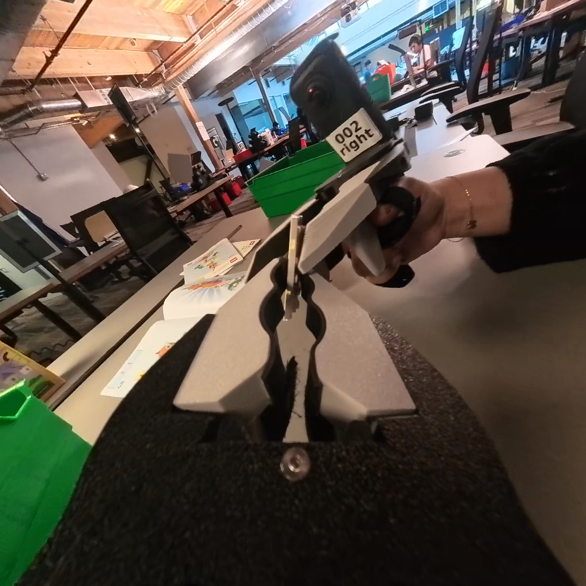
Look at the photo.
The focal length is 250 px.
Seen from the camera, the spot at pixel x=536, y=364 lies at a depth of 15cm.
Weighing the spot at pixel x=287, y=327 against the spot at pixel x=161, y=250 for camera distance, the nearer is the spot at pixel x=287, y=327.
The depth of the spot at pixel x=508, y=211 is 22cm.
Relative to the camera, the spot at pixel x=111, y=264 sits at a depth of 229cm.
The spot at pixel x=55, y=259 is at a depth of 384cm.
